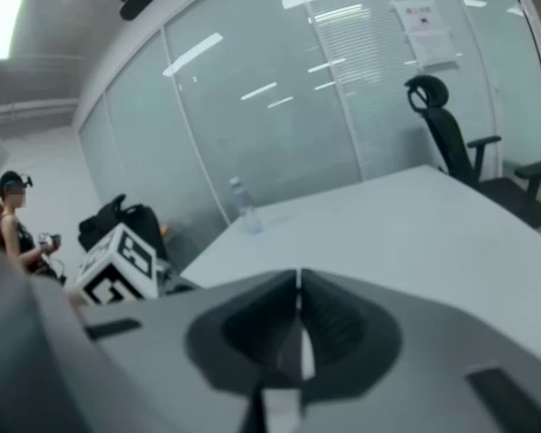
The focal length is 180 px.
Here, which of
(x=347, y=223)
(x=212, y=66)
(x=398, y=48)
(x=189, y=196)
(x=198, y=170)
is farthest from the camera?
(x=189, y=196)

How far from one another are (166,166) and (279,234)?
1.34 meters

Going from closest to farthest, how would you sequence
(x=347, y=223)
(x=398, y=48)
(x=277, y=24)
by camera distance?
(x=347, y=223) → (x=398, y=48) → (x=277, y=24)

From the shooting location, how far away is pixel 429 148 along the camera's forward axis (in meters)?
0.77

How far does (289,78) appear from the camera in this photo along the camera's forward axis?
855mm

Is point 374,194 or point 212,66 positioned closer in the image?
point 374,194

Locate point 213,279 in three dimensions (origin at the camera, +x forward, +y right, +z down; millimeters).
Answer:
(543, -175, 194)

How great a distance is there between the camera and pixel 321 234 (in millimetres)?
535

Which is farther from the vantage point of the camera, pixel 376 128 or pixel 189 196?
pixel 189 196

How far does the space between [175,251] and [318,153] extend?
6.077ft

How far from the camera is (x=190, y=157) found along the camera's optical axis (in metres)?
1.32

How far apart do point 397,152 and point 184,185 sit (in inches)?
64.53

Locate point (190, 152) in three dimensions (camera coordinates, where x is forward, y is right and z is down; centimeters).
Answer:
(130.3, -64.6, -48.1)

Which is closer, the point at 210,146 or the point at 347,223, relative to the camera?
the point at 347,223

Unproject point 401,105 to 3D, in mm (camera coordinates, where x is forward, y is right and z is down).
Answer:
(724, 750, -626)

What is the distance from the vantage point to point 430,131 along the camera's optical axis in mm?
676

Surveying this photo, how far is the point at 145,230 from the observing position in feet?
2.37

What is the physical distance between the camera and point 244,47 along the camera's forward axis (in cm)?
83.3

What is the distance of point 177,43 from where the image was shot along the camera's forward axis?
92.5 centimetres

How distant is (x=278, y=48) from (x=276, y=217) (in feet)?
3.29

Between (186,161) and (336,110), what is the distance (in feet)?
3.89

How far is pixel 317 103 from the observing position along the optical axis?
0.88 m

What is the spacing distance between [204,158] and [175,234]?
3.125 ft
